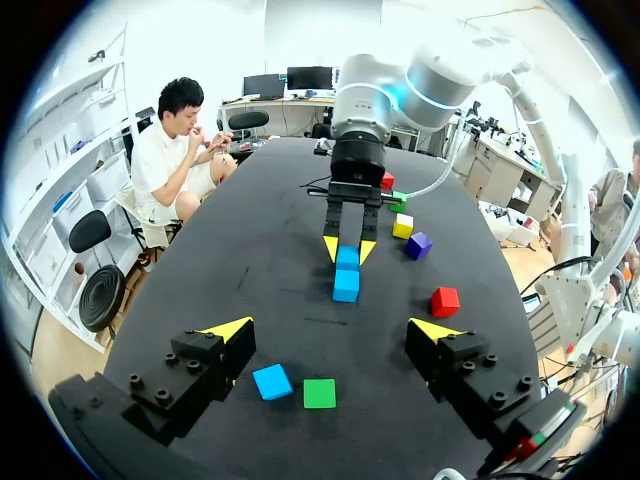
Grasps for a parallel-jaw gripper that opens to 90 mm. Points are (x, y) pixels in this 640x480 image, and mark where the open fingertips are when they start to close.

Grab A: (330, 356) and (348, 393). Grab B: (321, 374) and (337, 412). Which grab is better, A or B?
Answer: B

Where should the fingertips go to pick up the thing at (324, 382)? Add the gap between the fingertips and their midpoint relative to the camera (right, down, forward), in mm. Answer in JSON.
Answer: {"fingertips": [[317, 363], [321, 426]], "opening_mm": 75, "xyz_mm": [-11, 156, 179]}

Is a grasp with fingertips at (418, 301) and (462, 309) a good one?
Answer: Yes

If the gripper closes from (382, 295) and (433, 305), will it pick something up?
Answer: No

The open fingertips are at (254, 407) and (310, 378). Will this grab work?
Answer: No

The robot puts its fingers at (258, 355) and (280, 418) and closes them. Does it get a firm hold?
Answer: Yes

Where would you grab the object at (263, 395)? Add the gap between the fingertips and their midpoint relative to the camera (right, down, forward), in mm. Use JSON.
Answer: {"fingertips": [[250, 403], [300, 363]], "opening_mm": 74, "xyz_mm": [-58, 148, 183]}

